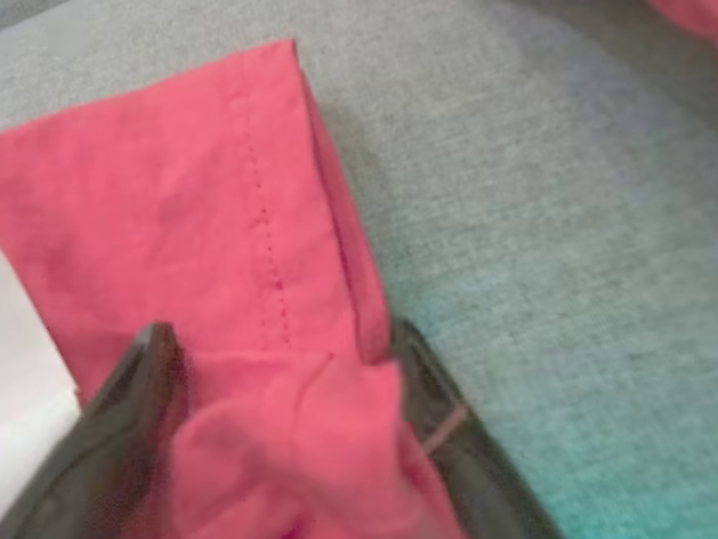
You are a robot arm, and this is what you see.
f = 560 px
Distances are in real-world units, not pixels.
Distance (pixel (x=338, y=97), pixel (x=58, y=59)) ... 0.113m
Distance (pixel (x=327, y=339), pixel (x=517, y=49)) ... 0.084m
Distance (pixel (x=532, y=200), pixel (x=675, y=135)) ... 0.029m
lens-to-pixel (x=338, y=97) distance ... 0.136m
